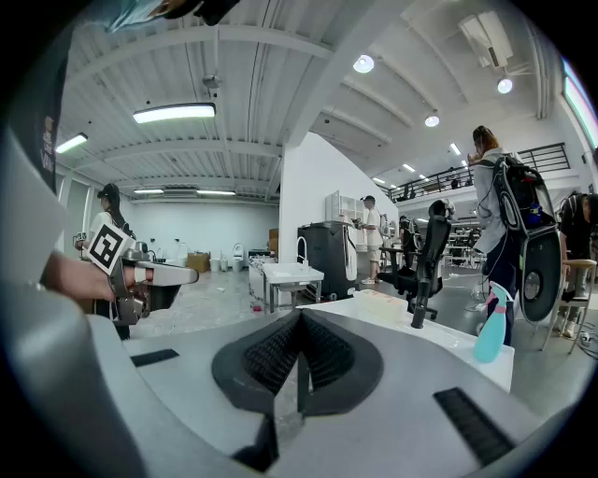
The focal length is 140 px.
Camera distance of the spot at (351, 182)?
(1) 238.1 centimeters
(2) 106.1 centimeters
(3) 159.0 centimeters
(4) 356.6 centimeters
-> (4) 356.6 centimeters
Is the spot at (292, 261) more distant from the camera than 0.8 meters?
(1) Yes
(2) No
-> (1) Yes
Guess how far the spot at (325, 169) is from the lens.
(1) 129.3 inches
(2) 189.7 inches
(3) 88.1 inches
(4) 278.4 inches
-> (1) 129.3 inches
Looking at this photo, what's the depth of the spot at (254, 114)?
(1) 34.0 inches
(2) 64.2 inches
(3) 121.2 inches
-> (2) 64.2 inches
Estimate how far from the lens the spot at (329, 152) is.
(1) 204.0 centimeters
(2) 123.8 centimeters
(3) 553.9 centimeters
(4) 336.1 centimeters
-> (4) 336.1 centimeters
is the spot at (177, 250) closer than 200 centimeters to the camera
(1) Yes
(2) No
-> (2) No
